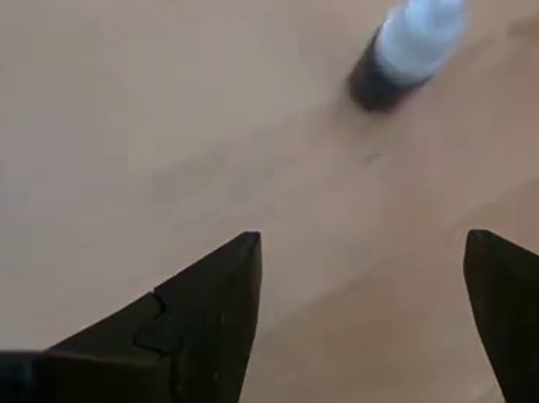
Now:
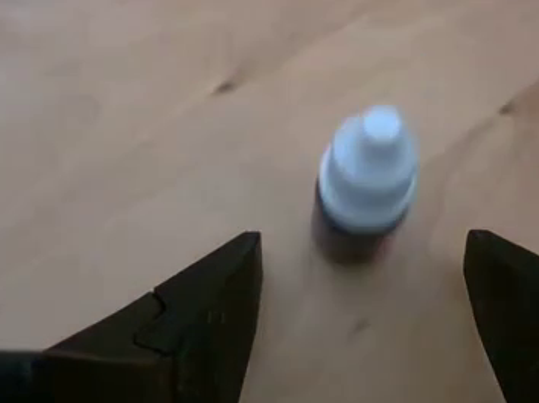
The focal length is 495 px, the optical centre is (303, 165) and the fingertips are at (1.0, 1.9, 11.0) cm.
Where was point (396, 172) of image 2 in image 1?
[447, 34]
